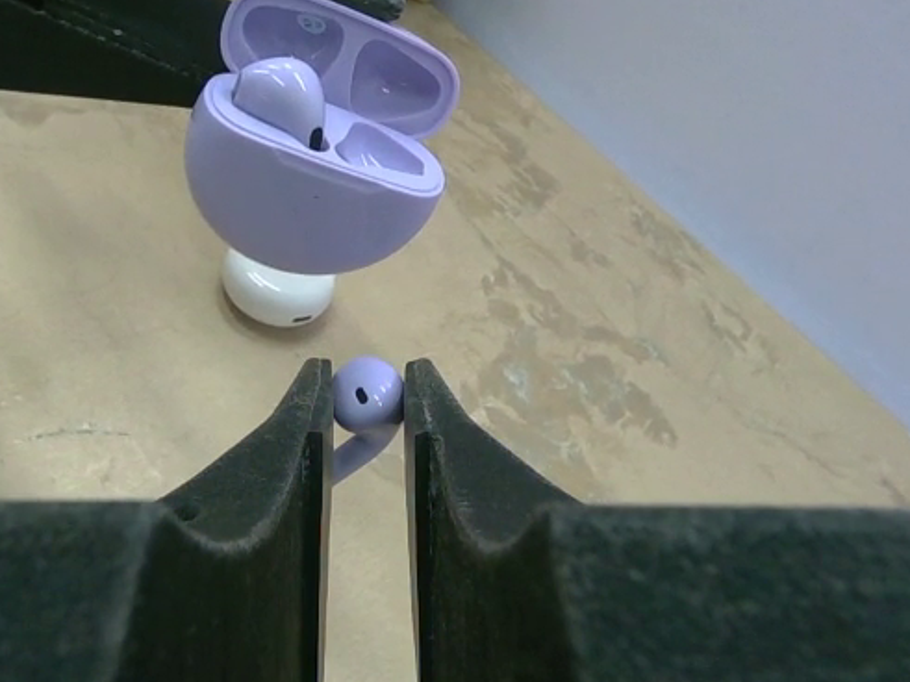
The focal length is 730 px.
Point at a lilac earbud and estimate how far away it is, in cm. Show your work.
Location: (278, 91)
Edges: (243, 69), (325, 115)
Size in pixels = √((325 - 243)² + (115 - 69)²) = 94 px
Real size ≈ 1.6 cm
Depth = focal length × real size / size in pixels = 730 × 1.6 / 94 = 12.4 cm
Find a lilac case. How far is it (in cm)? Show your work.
Location: (308, 212)
Edges: (278, 267), (364, 16)
Size in pixels = √((364 - 278)² + (267 - 16)²) = 265 px
Real size ≈ 5.0 cm
Depth = focal length × real size / size in pixels = 730 × 5.0 / 265 = 13.8 cm
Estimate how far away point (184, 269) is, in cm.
31.8
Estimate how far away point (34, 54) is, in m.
0.135
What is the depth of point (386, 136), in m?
0.142
